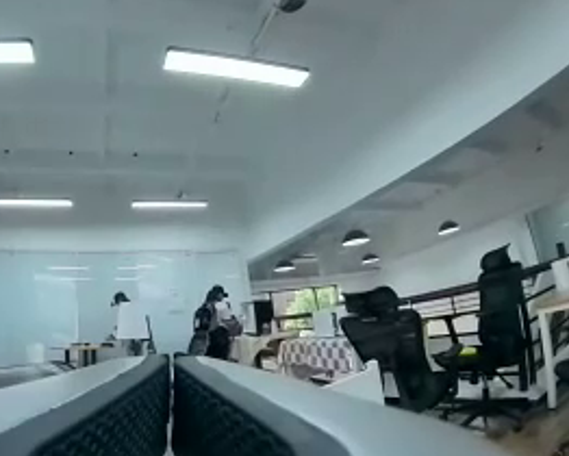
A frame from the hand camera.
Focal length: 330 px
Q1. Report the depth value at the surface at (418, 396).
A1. roughly 1.92 m

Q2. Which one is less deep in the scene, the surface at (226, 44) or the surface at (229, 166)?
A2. the surface at (226, 44)

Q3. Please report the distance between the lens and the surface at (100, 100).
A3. roughly 3.32 m

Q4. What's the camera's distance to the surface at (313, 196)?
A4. roughly 4.75 m

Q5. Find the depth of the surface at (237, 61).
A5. roughly 2.28 m

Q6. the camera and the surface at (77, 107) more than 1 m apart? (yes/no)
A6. yes

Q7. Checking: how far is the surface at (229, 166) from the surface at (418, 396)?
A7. roughly 4.67 m

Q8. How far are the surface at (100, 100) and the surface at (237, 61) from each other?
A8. roughly 2.15 m

